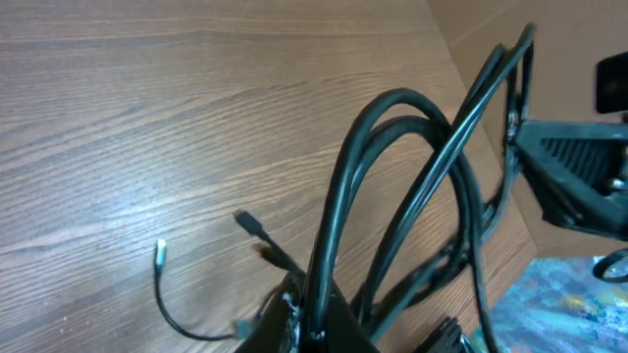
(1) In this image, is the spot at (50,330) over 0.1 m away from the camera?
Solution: Yes
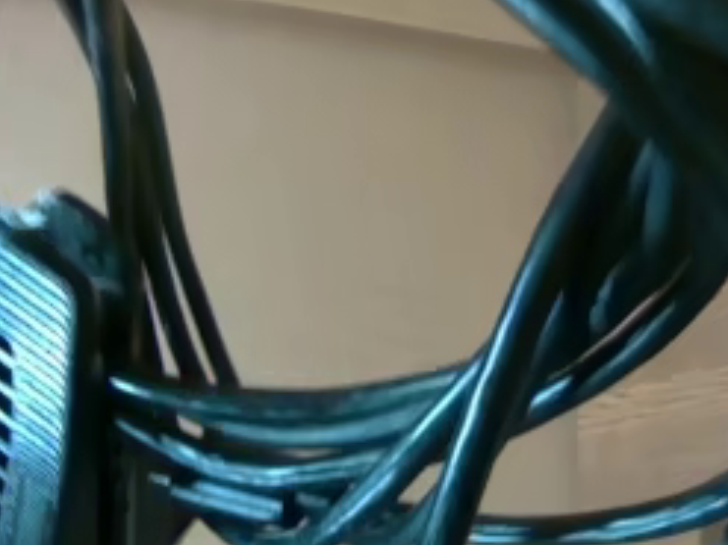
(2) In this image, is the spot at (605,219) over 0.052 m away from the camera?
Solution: Yes
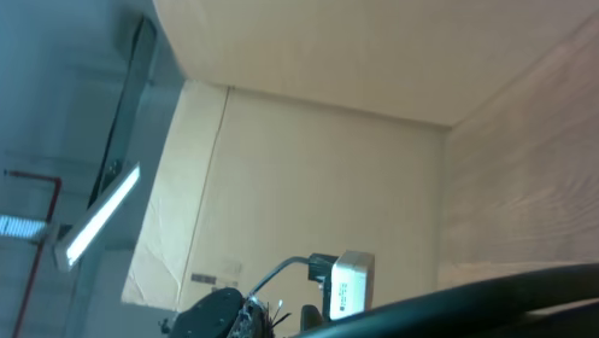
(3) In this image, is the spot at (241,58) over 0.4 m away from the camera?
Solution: Yes
